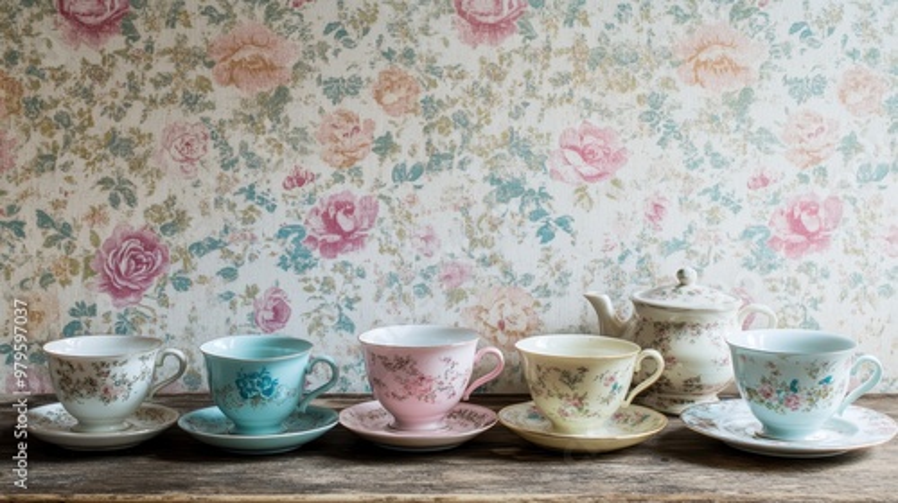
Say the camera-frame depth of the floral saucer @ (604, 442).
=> about 50.5 in
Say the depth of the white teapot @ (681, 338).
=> about 54.9 in
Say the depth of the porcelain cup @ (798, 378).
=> about 49.9 in
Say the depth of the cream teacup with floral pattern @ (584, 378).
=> about 50.8 in
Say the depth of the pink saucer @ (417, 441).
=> about 50.9 in
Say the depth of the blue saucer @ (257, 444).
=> about 50.6 in
